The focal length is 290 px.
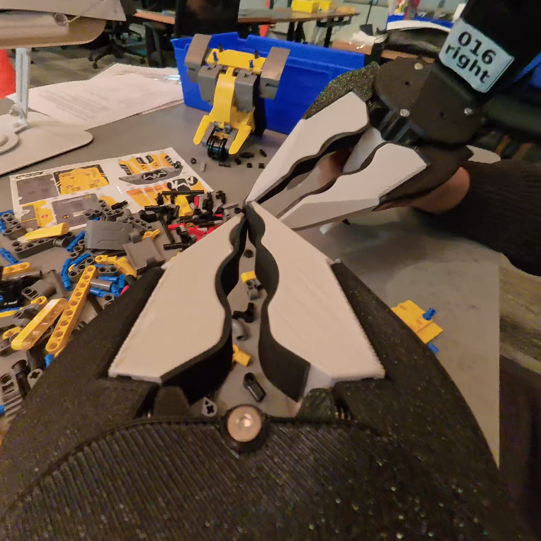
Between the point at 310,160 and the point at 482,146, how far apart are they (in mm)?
2350

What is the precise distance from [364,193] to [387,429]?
12.6cm

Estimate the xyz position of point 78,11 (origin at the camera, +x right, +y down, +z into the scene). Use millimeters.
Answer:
(-205, -276, 262)

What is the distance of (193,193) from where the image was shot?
0.312 metres

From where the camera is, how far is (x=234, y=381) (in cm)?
18.6

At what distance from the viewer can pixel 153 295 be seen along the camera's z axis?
0.083 metres

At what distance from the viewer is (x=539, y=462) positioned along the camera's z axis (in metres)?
0.288

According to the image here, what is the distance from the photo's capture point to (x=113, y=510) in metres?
0.044

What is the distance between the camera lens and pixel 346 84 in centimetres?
17.7

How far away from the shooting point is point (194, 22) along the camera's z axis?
1620mm

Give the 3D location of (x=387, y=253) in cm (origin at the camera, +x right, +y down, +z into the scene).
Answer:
(11.3, -1.9, 29.0)

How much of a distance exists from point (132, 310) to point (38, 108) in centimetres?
55.8

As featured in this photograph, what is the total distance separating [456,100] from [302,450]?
21.9 cm

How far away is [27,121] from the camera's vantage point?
1.235 ft

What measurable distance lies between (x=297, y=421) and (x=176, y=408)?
0.024 meters

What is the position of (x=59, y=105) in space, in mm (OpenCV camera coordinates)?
(-362, -283, 435)

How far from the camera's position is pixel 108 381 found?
0.207 feet

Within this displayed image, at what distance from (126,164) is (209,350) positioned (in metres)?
0.353
